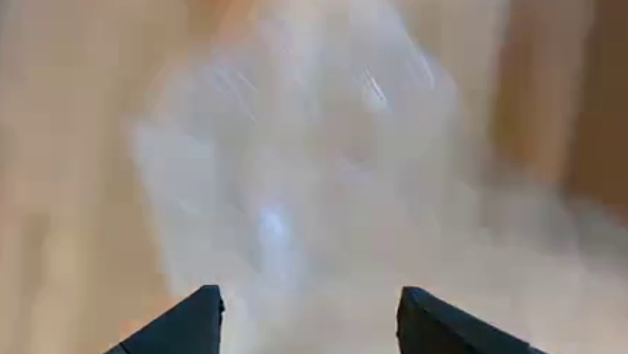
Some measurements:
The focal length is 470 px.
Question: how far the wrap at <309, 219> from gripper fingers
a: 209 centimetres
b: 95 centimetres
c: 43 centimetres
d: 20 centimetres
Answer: d: 20 centimetres

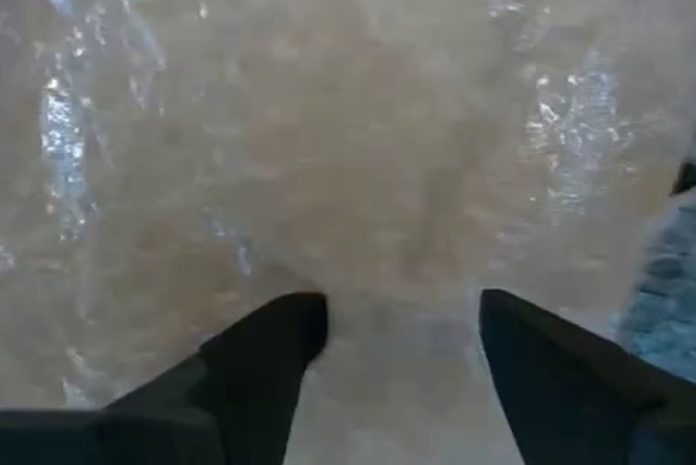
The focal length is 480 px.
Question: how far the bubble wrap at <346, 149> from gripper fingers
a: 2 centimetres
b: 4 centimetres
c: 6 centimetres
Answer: b: 4 centimetres

